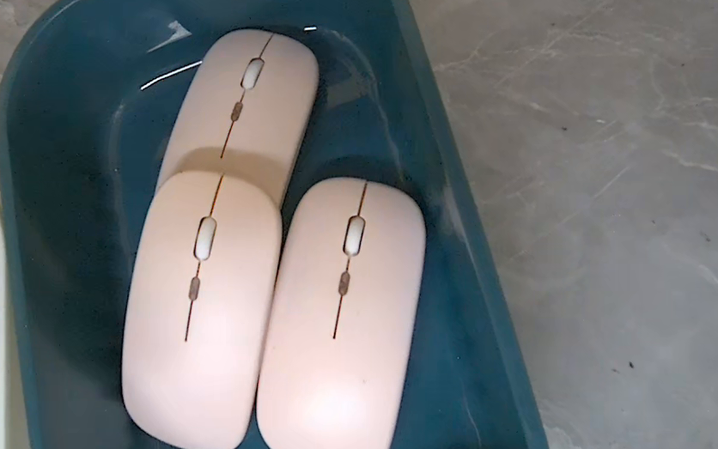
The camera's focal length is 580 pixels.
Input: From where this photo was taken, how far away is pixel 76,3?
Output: Around 210mm.
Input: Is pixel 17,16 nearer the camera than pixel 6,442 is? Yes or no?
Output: No
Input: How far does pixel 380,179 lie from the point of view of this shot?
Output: I'd say 258mm.
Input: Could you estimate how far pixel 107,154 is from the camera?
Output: The depth is 262mm.
